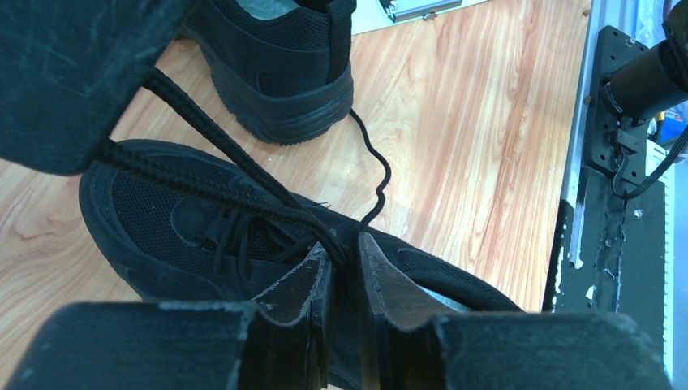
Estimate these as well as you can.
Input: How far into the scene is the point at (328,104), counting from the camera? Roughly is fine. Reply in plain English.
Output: Approximately 0.24 metres.
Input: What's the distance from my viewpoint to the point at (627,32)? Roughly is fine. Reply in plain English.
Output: 0.44 metres.
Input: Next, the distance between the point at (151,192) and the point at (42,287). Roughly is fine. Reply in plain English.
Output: Straight line: 0.11 metres.
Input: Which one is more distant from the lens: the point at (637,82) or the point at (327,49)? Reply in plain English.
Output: The point at (637,82) sits farther back.
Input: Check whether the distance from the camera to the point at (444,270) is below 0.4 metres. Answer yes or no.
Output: Yes
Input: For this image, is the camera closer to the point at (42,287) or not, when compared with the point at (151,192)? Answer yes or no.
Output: No
